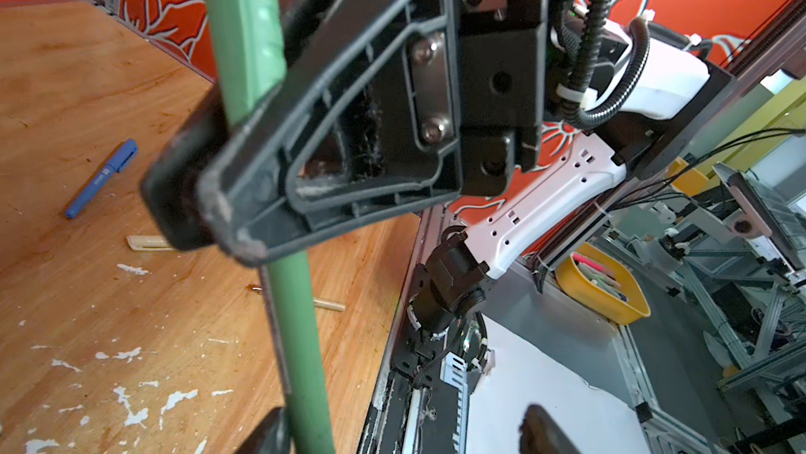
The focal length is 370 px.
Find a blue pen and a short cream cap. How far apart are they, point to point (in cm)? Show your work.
Blue pen: at (103, 178), depth ≈ 43.5 cm
Short cream cap: at (146, 241), depth ≈ 40.9 cm
Gap across the image ≈ 9.7 cm
Depth gap = 43.5 - 40.9 = 2.6 cm
Straight-line distance = √(gap across the image² + depth gap²) = √(9.7² + 2.6²) = 10.0 cm
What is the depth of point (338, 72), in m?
0.075
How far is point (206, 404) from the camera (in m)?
0.345
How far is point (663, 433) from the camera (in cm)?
67.1
